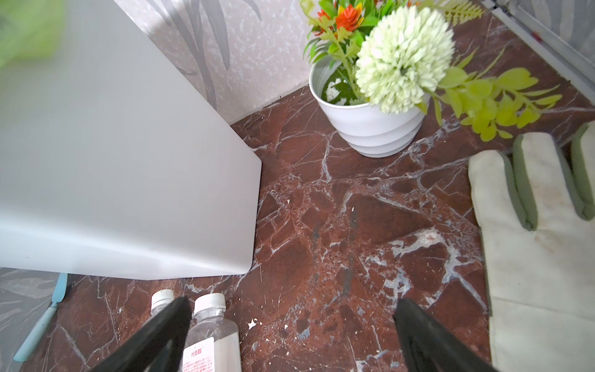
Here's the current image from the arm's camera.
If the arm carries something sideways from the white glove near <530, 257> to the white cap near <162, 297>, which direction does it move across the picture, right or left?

left

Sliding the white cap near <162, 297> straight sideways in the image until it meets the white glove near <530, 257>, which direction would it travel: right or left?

right

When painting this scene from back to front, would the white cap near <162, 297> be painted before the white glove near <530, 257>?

yes

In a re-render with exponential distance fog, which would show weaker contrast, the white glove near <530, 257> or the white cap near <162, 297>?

the white cap

